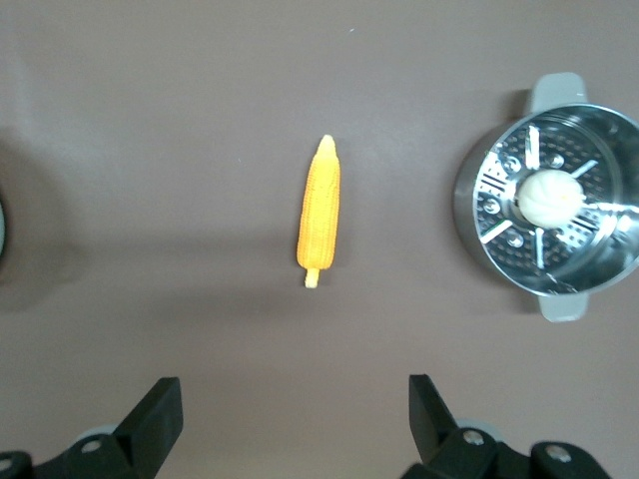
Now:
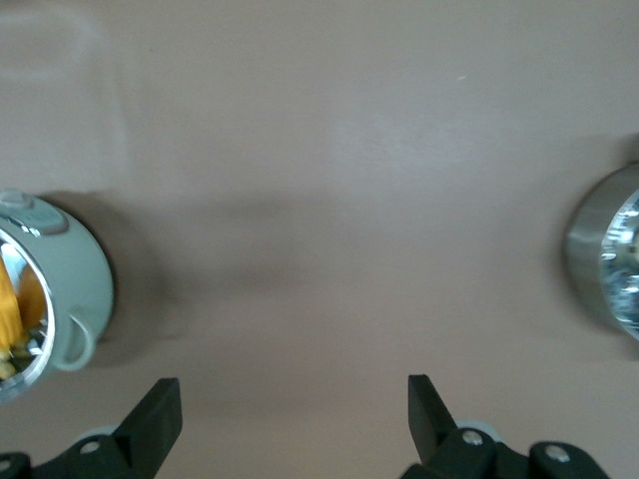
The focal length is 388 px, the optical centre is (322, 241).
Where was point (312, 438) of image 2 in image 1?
[208, 389]
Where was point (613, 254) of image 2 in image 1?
[498, 208]
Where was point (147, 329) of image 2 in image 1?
[43, 273]
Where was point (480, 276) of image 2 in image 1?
[373, 226]
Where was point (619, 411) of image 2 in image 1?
[508, 365]
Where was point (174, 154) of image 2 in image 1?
[74, 95]
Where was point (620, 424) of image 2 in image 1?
[509, 378]
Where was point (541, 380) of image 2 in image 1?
[434, 333]
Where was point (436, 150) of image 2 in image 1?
[329, 100]
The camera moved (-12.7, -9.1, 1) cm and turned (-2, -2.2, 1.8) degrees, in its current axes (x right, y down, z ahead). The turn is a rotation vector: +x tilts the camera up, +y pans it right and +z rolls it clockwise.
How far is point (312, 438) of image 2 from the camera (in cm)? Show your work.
Same point in image 1: (208, 389)
Lens distortion: small
Without the rotation = (208, 389) rotated by (2, 2.2, -1.8) degrees = (230, 375)
Parallax in x = 230 − 312 = -82 px
Pixels from centre = 230 − 322 = -92 px
Depth = (focal length × move right − pixels from centre × move ahead) ÷ parallax = (388 × (-12.7) − (-92) × 1) ÷ (-82) = (-4927.6 − (-92)) ÷ (-82) = -4835.6 ÷ (-82) = 59.0 cm
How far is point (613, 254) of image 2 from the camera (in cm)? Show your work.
Same point in image 1: (498, 208)
Lens distortion: small
Without the rotation = (498, 208) rotated by (2, 2.2, -1.8) degrees = (516, 188)
Parallax in x = 516 − 613 = -97 px
Pixels from centre = 516 − 322 = 194 px
Depth = (focal length × move right − pixels from centre × move ahead) ÷ parallax = (388 × (-12.7) − 194 × 1) ÷ (-97) = (-4927.6 − 194) ÷ (-97) = -5121.6 ÷ (-97) = 52.8 cm
